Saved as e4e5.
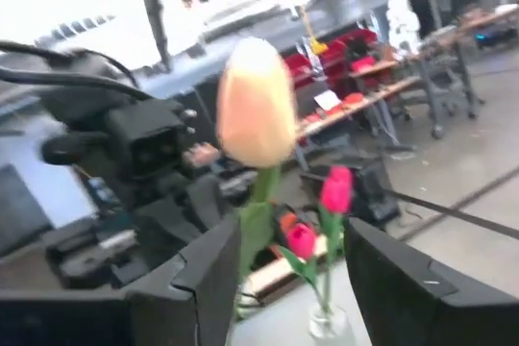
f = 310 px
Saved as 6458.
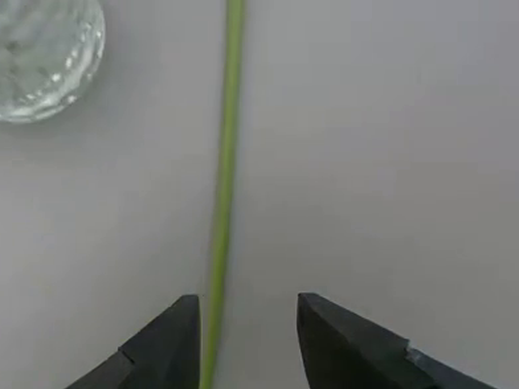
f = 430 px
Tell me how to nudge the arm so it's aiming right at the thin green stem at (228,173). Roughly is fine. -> 0in to the left and 1in up.
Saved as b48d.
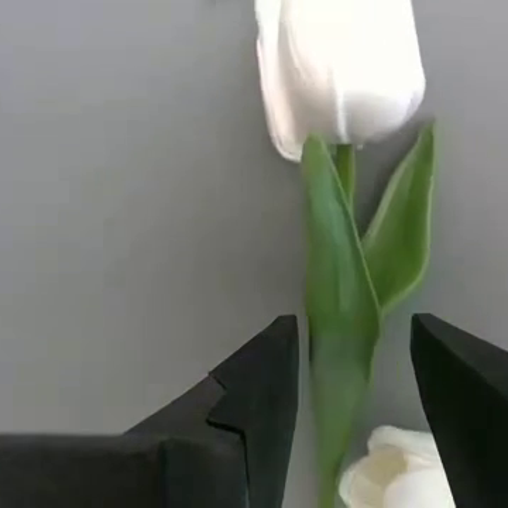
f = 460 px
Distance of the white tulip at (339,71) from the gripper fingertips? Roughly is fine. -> ~2in.
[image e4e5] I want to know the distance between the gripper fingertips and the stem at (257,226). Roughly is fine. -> ~2in.
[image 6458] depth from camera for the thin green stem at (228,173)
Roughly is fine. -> ~6in.
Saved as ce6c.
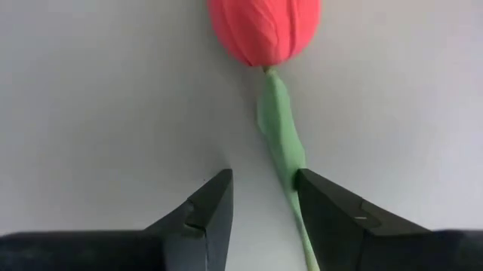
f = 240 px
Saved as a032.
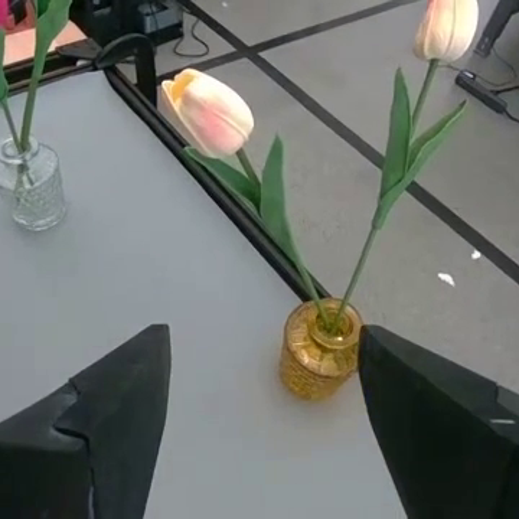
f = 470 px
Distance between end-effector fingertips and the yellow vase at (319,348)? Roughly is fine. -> ~11in.
